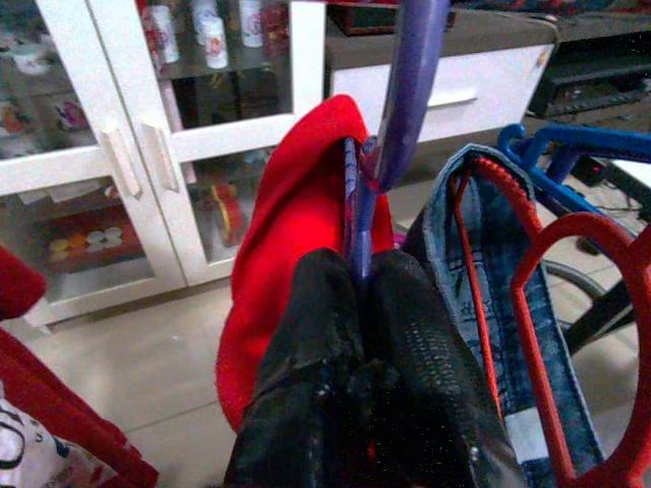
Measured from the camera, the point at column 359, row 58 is 75.7 centimeters away.
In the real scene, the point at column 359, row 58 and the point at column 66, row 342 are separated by 88.7 centimeters, point to point.
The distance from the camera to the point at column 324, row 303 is 6.9 centimeters.
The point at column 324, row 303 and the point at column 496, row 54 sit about 92.0 centimeters from each other.
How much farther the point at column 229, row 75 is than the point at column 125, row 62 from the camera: 12.6 centimeters.
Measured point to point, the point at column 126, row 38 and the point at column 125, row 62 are 3.7 centimeters apart.
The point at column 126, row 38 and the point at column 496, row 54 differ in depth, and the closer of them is the point at column 126, row 38.
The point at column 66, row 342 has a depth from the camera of 93.8 centimeters.
